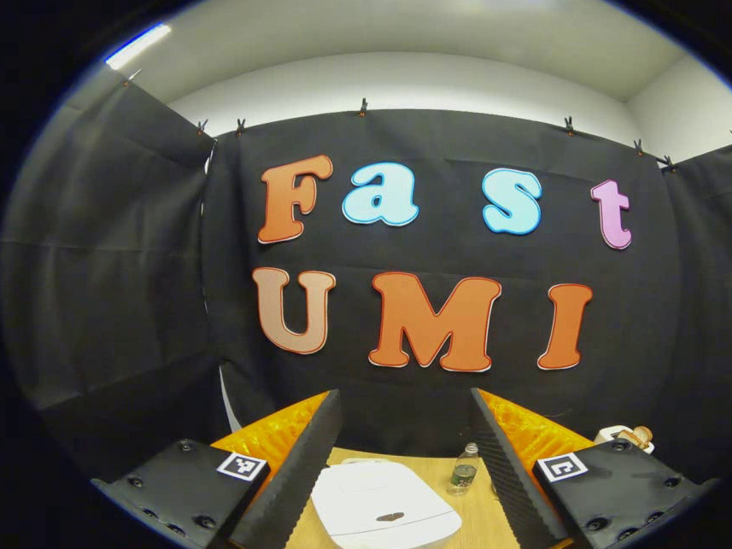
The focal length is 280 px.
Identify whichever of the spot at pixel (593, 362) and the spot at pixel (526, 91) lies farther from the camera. The spot at pixel (526, 91)
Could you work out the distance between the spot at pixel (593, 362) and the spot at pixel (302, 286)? Approximately 100.9 cm
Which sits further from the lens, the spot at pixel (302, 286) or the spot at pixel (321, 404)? The spot at pixel (302, 286)
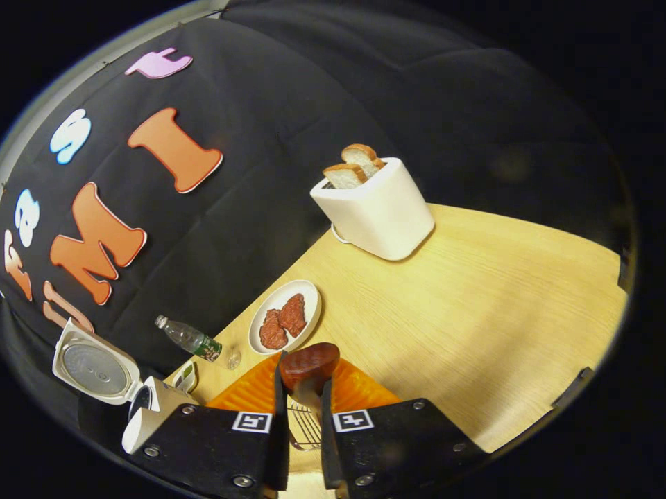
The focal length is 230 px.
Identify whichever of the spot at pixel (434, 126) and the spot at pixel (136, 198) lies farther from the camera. The spot at pixel (434, 126)
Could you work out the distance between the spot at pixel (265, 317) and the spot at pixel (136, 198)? Approximately 52.6 cm
